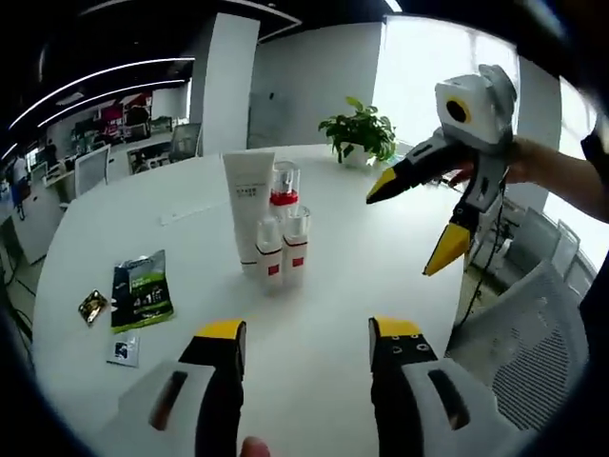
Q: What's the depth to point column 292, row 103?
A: 2.70 m.
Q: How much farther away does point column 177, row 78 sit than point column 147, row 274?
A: 2.92 m.
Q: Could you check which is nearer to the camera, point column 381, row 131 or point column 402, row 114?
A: Point column 381, row 131.
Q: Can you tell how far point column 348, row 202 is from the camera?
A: 0.58 m.
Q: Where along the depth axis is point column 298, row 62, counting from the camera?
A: 2.34 m.
